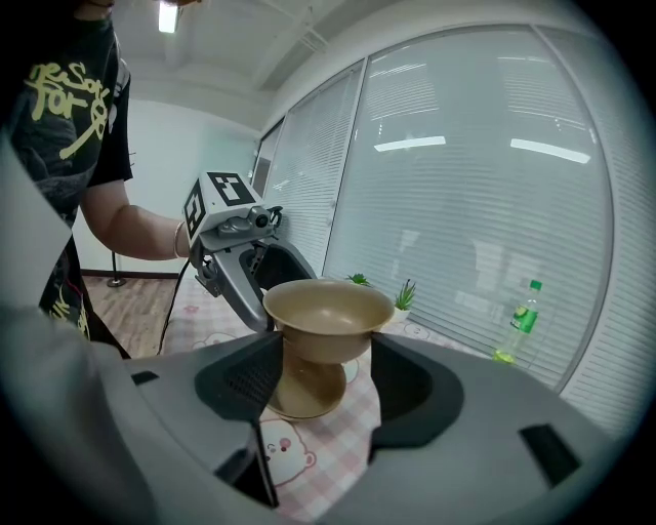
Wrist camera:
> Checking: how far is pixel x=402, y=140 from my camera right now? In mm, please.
I'd estimate 513 mm.
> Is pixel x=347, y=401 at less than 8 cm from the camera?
no
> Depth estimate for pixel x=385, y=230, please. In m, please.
0.582 m from the camera.
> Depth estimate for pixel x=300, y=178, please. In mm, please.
Maybe 1030 mm.
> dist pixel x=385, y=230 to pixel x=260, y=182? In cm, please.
Around 215.1 cm, point to point.
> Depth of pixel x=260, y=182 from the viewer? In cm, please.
Estimated at 201.5 cm.
